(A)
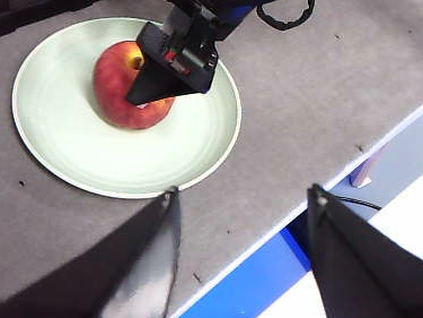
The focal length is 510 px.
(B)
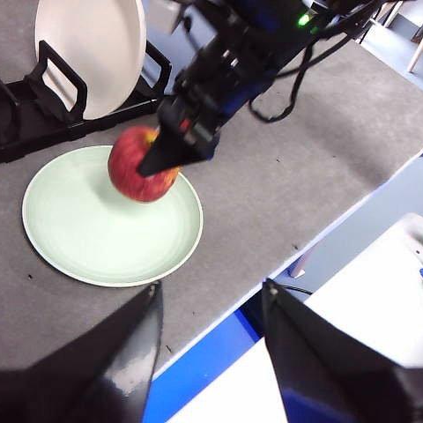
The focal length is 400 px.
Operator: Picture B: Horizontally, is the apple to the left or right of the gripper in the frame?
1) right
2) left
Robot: 2)
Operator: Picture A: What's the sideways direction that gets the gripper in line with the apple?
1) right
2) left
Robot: 2)
